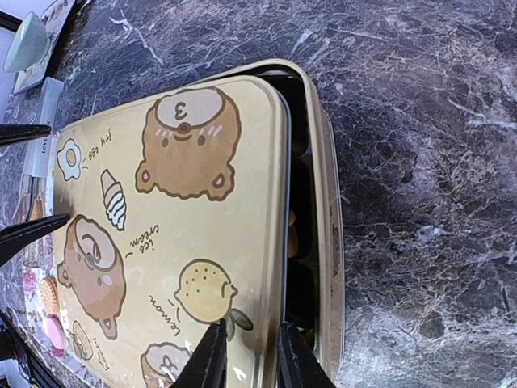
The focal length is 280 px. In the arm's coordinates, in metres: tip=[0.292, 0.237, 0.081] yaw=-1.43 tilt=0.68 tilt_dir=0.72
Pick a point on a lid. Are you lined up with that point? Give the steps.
Lid: pixel (202, 242)
Where the gripper would land if lowered vertically: (254, 333)
Gap right in the picture ≈ -0.025 m
Gap up in the picture ≈ 0.034 m
Picture right, in the arm's axes = (cos(yaw), sin(yaw)) = (cos(-1.43), sin(-1.43)) = (0.140, -0.990)
Picture up, in the arm's axes = (-sin(yaw), cos(yaw)) = (0.990, 0.140)
Move = gap right · picture right + gap up · picture up = -0.025 · (0.140, -0.990) + 0.034 · (0.990, 0.140) = (0.030, 0.030) m
Goal = tip + move = (0.292, 0.237) + (0.030, 0.030) = (0.322, 0.267) m
Distance to move = √(0.030² + 0.030²) = 0.042 m
Lined up (within 0.02 m)? 0.042 ≥ 0.02, so no
